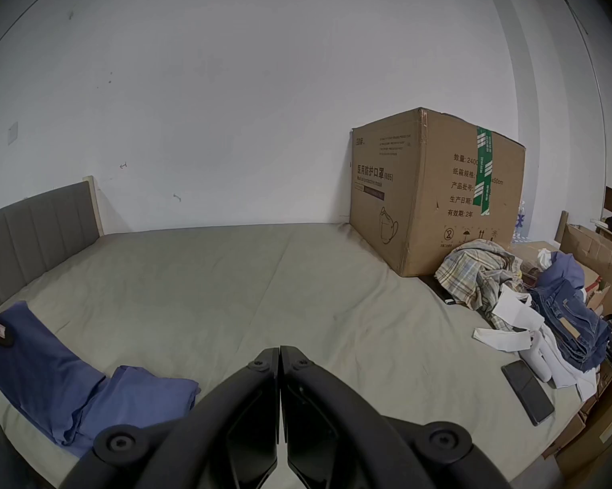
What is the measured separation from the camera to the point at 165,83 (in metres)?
0.829

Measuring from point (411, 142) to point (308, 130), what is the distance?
0.605 m

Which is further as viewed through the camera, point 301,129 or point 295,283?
point 301,129

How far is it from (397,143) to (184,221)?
1.075 m

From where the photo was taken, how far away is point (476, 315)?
0.462 m

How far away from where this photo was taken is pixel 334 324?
0.458 m

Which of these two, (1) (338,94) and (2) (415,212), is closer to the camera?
(2) (415,212)

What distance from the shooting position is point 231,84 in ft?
2.932

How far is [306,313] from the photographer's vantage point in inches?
19.31

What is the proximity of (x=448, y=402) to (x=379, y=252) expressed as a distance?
607 millimetres

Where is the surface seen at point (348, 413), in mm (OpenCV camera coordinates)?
(14, 50, 55)

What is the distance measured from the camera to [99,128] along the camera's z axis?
0.831 metres

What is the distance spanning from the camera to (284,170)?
1.089 m

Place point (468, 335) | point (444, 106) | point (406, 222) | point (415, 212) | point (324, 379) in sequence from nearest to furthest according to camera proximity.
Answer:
point (324, 379), point (468, 335), point (415, 212), point (406, 222), point (444, 106)

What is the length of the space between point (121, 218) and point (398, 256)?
4.718ft

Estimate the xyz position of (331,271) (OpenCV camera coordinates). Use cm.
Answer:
(7.7, 8.2, 68.2)

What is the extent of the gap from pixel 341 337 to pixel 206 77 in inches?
48.56

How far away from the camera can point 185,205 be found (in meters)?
1.084

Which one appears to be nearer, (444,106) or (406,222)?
(406,222)

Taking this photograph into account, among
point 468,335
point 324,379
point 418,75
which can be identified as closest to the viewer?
point 324,379

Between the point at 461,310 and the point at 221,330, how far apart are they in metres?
0.582

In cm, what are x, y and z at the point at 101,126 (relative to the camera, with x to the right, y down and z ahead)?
(-115.6, -70.7, 83.1)

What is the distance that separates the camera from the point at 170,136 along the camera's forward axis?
942 mm
